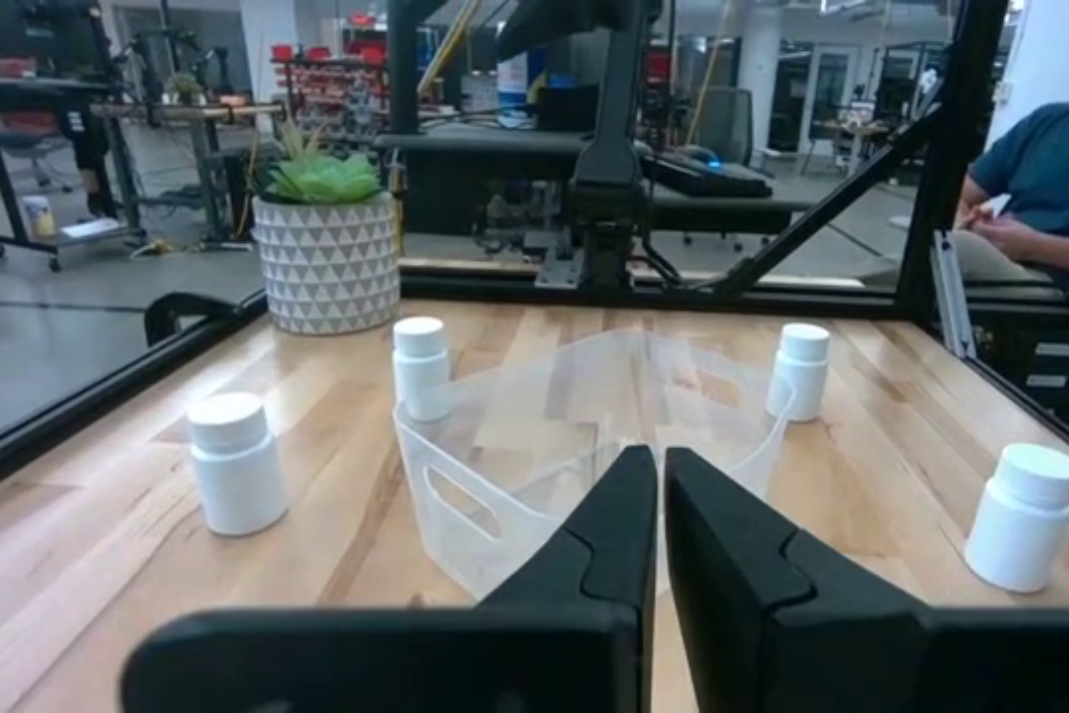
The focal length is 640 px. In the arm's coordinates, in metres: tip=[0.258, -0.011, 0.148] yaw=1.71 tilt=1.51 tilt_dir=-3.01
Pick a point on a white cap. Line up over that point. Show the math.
White cap: at (228, 416)
Going straight down, the gripper lands: below the picture
Error right in the picture ~ -0.203 m
Error up in the picture ~ 0.205 m
Picture right, in the arm's axes = (cos(yaw), sin(yaw)) = (cos(1.71), sin(1.71)) = (-0.139, 0.990)
Picture up, in the arm's axes = (-sin(yaw), cos(yaw)) = (-0.990, -0.139)
Move = error right * picture right + error up * picture up = -0.203 * (-0.139, 0.990) + 0.205 * (-0.990, -0.139) = (-0.175, -0.229) m
Target = tip + move = (0.258, -0.011) + (-0.175, -0.229) = (0.083, -0.240) m
Distance to move = sqrt((-0.175)**2 + (-0.229)**2) = 0.288 m
Lined up before the move (within 0.02 m)? 0.288 >= 0.02, so no
